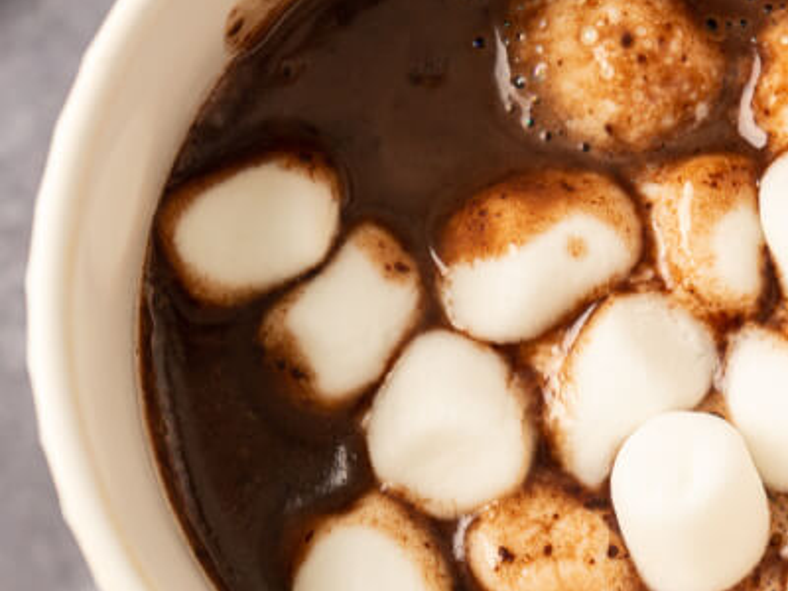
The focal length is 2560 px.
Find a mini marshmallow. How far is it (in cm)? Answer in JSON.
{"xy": [611, 52], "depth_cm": 22.0}
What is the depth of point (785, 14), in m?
0.227
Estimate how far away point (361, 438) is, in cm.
22.4
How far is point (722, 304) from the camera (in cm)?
22.3
